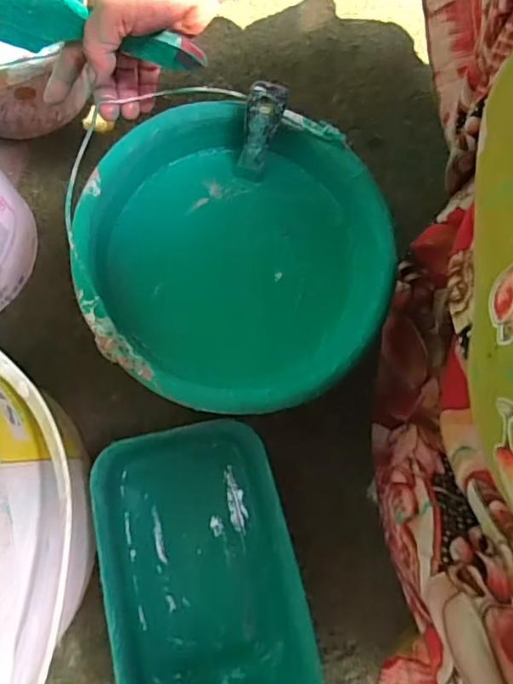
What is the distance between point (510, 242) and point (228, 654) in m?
0.417

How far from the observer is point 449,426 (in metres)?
0.442

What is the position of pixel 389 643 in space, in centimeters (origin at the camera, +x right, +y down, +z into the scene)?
(10.1, 23.7, 54.8)

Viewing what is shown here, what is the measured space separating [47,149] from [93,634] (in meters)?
0.468

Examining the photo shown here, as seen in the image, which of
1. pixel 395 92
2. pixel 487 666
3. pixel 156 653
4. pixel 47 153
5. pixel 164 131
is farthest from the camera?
pixel 395 92

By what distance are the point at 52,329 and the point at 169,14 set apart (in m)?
0.335

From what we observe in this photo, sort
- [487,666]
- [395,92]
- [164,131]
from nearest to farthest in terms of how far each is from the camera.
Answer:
[487,666], [164,131], [395,92]

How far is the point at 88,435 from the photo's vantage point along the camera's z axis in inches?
20.49

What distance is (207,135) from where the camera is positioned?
452 millimetres

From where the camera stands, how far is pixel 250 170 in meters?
0.458

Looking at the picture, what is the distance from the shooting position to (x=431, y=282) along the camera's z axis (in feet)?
1.838

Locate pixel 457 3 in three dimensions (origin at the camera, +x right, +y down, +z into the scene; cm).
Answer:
(17.9, -30.8, 46.9)

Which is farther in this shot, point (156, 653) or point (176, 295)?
point (156, 653)

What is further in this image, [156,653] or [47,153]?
[47,153]

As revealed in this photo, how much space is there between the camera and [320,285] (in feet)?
1.485

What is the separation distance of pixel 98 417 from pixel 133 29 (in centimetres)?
35.2

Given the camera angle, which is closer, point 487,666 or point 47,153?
point 487,666

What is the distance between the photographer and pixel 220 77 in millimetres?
609

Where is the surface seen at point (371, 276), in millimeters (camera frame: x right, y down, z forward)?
(84, -57, 438)

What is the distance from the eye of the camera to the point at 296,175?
0.476 meters

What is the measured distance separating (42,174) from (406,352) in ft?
1.393

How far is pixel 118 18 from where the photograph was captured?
0.304m

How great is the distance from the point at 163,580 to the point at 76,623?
3.02 inches
